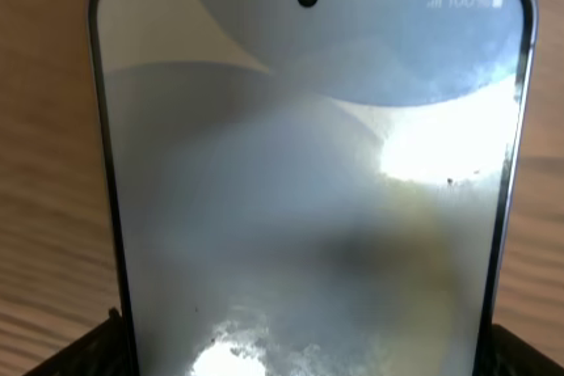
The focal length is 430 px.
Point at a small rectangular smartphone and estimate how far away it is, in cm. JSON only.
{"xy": [312, 84], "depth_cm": 7.1}
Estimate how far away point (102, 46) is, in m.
0.070
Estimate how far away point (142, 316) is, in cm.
8.6
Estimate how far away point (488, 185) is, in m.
0.075
